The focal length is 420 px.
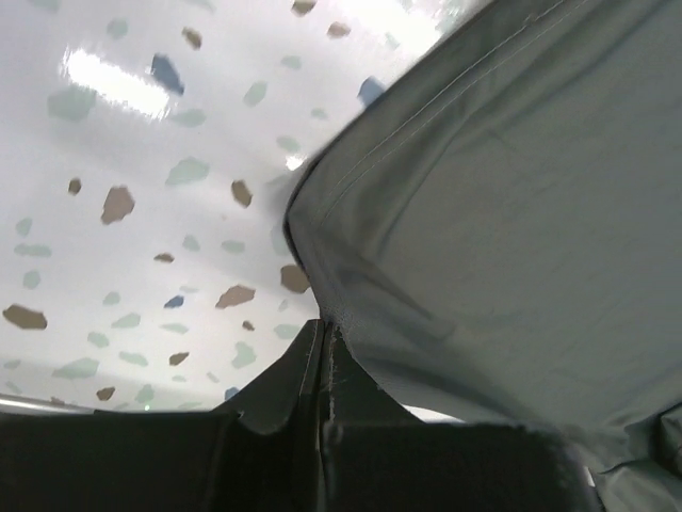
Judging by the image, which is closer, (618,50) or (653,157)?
(618,50)

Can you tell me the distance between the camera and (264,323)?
0.242 metres

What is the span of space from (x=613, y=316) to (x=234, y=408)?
32.4 centimetres

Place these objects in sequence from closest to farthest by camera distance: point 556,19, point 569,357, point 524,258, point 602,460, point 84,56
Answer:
point 84,56 < point 556,19 < point 524,258 < point 569,357 < point 602,460

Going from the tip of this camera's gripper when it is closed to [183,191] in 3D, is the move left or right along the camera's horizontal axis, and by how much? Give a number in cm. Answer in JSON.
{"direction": "left", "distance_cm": 6.7}

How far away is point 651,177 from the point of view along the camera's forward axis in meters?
0.247

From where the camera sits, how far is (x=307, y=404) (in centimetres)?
7.7

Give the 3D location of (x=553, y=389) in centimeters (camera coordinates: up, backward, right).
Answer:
(-10.9, -34.5, 17.2)

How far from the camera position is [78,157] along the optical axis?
172 millimetres

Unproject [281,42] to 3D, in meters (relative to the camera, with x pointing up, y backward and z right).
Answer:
(0.088, -0.167, -0.027)

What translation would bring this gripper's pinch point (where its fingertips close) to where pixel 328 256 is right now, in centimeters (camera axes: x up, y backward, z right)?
(2.6, -7.4, -0.2)

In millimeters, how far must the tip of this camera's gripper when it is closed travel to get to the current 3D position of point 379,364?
130

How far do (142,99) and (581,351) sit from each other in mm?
340

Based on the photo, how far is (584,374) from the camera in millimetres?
343

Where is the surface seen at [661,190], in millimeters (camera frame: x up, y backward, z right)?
(43, -254, 194)

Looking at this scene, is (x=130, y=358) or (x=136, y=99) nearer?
(x=136, y=99)

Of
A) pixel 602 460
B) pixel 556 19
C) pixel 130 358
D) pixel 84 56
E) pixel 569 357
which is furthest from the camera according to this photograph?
pixel 602 460

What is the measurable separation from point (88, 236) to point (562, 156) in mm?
245

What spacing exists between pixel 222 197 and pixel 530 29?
160 mm

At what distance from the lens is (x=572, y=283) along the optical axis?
11.12 inches

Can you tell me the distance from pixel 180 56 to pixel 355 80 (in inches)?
2.83

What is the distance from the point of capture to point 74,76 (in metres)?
0.157

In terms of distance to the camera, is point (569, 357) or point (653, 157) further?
point (569, 357)

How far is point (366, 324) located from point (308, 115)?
127 mm

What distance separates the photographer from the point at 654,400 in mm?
388

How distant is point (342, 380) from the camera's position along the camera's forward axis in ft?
0.294

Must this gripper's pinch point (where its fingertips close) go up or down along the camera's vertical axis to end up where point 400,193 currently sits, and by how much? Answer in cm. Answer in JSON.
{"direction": "up", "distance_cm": 5.8}
